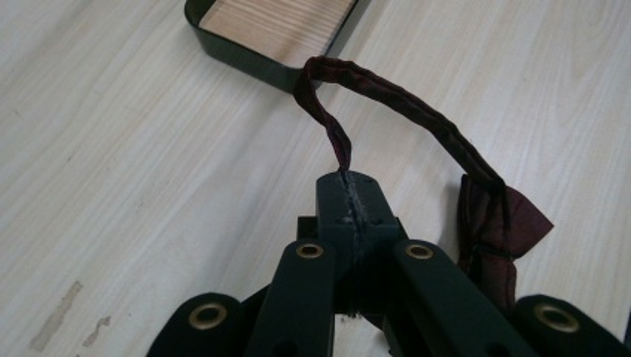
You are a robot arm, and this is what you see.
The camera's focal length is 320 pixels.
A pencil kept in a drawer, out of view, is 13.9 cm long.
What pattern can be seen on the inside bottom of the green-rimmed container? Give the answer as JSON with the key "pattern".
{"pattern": "wood grain"}

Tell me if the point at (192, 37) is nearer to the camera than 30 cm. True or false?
True

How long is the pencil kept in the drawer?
The pencil is 13.9 cm long.

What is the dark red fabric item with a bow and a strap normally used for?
Wearing around the neck

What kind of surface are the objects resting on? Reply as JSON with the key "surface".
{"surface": "pale wood-look tabletop"}

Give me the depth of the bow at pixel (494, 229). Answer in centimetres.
19 cm

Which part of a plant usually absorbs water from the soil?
The roots

